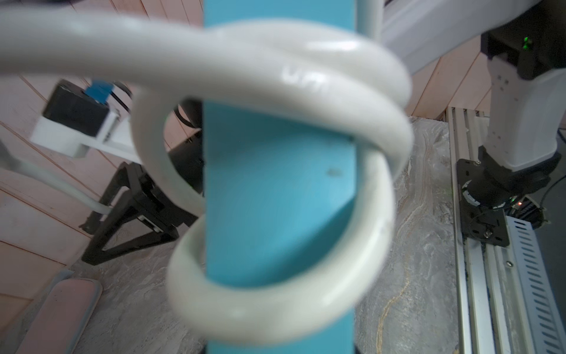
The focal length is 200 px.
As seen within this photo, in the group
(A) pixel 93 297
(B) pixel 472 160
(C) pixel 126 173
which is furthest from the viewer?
(B) pixel 472 160

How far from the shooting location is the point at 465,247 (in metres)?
0.374

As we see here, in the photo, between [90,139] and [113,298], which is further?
[113,298]

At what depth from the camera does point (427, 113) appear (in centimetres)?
63.9

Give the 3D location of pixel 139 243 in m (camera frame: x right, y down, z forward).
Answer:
(-0.122, 0.052, 0.176)

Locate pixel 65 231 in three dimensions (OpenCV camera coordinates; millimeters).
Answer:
(-435, 96, 406)

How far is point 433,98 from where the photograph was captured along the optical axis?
60.5cm

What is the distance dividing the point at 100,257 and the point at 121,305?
0.825ft

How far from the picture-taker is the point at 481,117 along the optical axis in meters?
0.560

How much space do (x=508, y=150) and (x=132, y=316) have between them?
2.199 ft

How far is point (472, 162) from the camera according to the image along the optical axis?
18.32 inches

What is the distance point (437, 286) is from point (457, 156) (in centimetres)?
32.2

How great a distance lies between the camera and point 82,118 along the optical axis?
15.4cm

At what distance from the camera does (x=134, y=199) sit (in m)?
0.173

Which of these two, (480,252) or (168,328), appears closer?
(168,328)

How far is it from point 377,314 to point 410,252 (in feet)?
0.416

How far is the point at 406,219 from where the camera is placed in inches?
16.16

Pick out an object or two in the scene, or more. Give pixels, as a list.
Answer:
- cord (276, 73)
